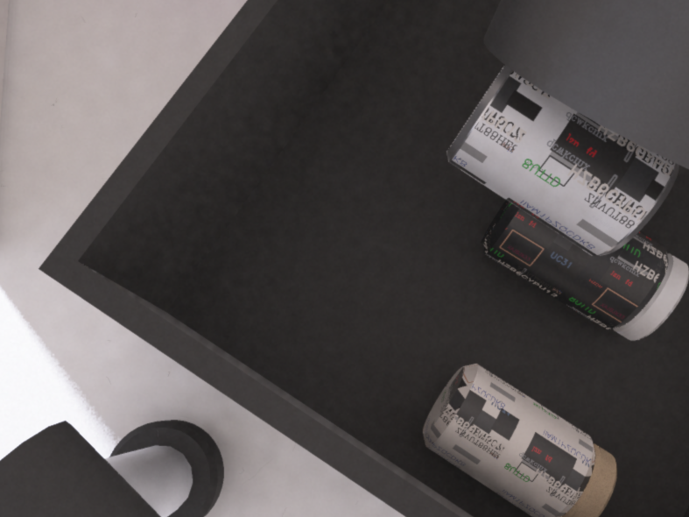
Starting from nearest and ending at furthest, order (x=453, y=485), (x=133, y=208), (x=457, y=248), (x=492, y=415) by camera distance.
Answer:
(x=133, y=208) → (x=492, y=415) → (x=453, y=485) → (x=457, y=248)

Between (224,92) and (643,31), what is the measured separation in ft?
0.641

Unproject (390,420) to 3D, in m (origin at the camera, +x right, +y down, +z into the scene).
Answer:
(0.032, 0.112, 0.441)

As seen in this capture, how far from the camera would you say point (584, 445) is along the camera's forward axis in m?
0.388

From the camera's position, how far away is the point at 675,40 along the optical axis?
0.792 ft

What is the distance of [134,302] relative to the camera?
0.286m

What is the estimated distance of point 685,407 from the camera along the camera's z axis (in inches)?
17.70

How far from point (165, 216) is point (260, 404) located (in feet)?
0.424

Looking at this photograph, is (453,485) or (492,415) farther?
(453,485)

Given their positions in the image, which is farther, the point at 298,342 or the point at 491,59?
the point at 491,59

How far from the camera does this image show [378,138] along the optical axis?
1.597ft

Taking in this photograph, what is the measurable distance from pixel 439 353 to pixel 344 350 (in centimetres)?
6.7

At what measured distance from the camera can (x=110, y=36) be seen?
502mm

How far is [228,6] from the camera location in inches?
20.11

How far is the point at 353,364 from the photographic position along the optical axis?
449 millimetres

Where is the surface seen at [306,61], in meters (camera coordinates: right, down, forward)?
(-0.025, -0.129, 0.417)

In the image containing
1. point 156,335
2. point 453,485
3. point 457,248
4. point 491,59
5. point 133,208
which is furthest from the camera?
point 491,59

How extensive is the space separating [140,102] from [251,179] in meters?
0.116

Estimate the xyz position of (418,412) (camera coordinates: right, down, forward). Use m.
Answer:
(0.052, 0.107, 0.443)

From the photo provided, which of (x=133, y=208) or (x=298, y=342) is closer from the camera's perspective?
(x=133, y=208)

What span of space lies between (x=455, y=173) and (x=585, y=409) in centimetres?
19.3

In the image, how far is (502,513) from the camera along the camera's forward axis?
16.93 inches

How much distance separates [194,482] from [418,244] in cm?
22.2
